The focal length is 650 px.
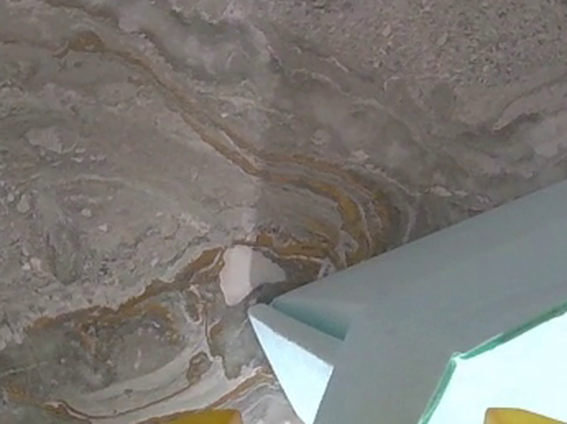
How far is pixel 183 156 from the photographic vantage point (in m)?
0.218

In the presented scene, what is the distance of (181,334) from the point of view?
0.213m

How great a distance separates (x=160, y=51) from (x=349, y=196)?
3.17 inches

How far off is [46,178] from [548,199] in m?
0.164

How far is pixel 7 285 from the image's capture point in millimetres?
204

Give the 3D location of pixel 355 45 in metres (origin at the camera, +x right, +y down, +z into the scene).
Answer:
(0.027, -0.061, 0.234)

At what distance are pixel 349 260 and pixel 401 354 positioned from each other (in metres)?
0.105

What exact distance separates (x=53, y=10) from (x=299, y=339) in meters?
0.133

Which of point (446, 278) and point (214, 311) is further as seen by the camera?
point (214, 311)

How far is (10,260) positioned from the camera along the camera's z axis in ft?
0.673

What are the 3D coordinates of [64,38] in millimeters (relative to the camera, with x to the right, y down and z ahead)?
(-70, -56, 214)

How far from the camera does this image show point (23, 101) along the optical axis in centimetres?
21.0

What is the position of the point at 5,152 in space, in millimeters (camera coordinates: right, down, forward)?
(-85, -19, 208)

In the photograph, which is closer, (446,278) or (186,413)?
(446,278)

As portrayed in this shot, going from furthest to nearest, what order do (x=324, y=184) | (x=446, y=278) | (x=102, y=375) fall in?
(x=324, y=184), (x=102, y=375), (x=446, y=278)

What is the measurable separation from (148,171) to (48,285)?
0.152 ft

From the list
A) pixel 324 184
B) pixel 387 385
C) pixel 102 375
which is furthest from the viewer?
pixel 324 184

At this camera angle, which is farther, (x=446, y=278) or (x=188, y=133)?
(x=188, y=133)

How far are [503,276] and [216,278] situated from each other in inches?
4.07

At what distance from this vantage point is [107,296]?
209mm

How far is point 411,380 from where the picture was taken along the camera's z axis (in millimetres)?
113

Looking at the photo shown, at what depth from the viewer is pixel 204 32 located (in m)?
0.223

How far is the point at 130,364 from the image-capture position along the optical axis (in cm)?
20.9
